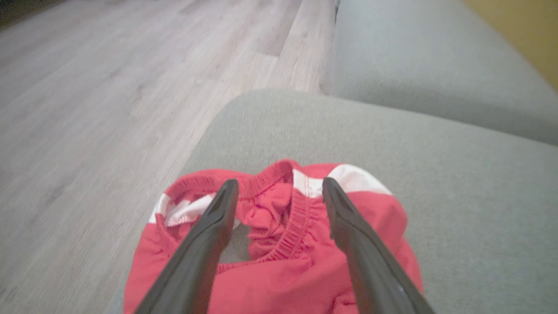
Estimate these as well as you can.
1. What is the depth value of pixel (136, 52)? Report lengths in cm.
103.4cm.
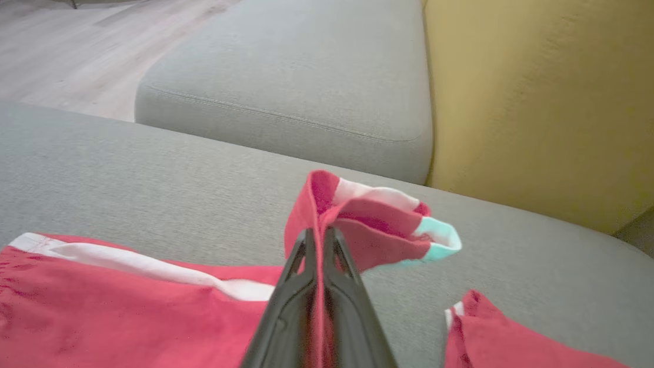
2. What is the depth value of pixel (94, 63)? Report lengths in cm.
123.9cm.
